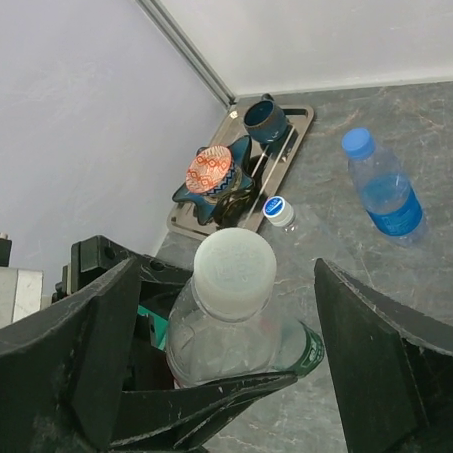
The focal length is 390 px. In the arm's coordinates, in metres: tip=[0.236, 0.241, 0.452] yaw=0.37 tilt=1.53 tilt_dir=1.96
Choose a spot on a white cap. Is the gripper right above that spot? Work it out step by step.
White cap: at (235, 262)
Spot straight below the gripper: (233, 273)
Offset right in the image ≈ 0.000 m
Offset up in the image ≈ 0.005 m
Image right, in the arm's axes = (cos(yaw), sin(yaw)) = (cos(0.37), sin(0.37)) = (0.932, 0.362)
Image up, in the arm's axes = (-sin(yaw), cos(yaw)) = (-0.362, 0.932)
Move = offset right · image right + offset up · image up = 0.000 · (0.932, 0.362) + 0.005 · (-0.362, 0.932) = (-0.002, 0.005) m
New position = tip + move = (0.236, 0.241) + (-0.002, 0.005) = (0.234, 0.246) m
Distance to move = √((-0.002)² + 0.005²) = 0.005 m
Lined up (within 0.02 m)? 0.005 < 0.02, so yes
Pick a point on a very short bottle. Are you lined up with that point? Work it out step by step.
Very short bottle: at (228, 332)
Spot straight below the gripper: (233, 273)
Offset right in the image ≈ -0.030 m
Offset up in the image ≈ -0.005 m
Image right, in the arm's axes = (cos(yaw), sin(yaw)) = (cos(0.37), sin(0.37)) = (0.932, 0.362)
Image up, in the arm's axes = (-sin(yaw), cos(yaw)) = (-0.362, 0.932)
Move = offset right · image right + offset up · image up = -0.030 · (0.932, 0.362) + (-0.005) · (-0.362, 0.932) = (-0.026, -0.016) m
New position = tip + move = (0.236, 0.241) + (-0.026, -0.016) = (0.210, 0.225) m
Distance to move = √((-0.026)² + (-0.016)²) = 0.031 m
Lined up (within 0.02 m)? 0.031 ≥ 0.02, so no
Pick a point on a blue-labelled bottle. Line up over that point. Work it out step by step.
Blue-labelled bottle: at (381, 182)
Spot straight below the gripper: (233, 273)
Offset right in the image ≈ 0.035 m
Offset up in the image ≈ 0.233 m
Image right, in the arm's axes = (cos(yaw), sin(yaw)) = (cos(0.37), sin(0.37)) = (0.932, 0.362)
Image up, in the arm's axes = (-sin(yaw), cos(yaw)) = (-0.362, 0.932)
Move = offset right · image right + offset up · image up = 0.035 · (0.932, 0.362) + 0.233 · (-0.362, 0.932) = (-0.052, 0.230) m
New position = tip + move = (0.236, 0.241) + (-0.052, 0.230) = (0.184, 0.471) m
Distance to move = √((-0.052)² + 0.230²) = 0.236 m
Lined up already (within 0.02 m)? 0.236 ≥ 0.02, so no
